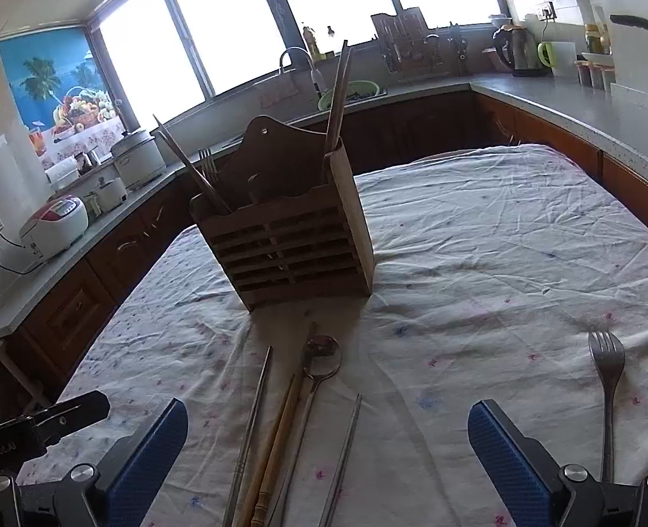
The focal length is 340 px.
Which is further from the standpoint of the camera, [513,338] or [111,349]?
[111,349]

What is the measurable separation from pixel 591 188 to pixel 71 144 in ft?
7.986

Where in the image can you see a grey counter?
[596, 105]

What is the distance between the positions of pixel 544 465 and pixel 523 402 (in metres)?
0.145

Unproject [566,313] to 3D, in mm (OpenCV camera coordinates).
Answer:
(195, 35, 222)

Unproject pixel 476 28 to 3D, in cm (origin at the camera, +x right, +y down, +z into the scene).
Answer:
(81.4, -131.5, 140.3)

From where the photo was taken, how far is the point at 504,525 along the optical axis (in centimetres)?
12.1

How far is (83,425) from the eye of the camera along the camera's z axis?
147 millimetres

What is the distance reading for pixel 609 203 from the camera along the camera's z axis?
1.041 ft

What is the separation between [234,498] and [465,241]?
0.329 metres

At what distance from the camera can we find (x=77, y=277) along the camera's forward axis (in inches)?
38.50

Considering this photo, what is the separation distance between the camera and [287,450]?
211mm

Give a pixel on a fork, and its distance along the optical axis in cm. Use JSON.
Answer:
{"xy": [607, 388], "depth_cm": 15.3}

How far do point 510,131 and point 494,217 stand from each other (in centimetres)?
73.6

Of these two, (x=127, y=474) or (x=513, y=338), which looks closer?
(x=127, y=474)

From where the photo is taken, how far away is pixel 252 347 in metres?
0.317

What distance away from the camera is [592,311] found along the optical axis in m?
0.212

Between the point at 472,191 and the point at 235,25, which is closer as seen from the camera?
the point at 472,191

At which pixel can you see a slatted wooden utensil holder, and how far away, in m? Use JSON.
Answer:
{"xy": [288, 249], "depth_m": 0.322}

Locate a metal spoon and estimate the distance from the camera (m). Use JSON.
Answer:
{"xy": [313, 393], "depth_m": 0.248}

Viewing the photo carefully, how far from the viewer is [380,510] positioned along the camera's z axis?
156 millimetres
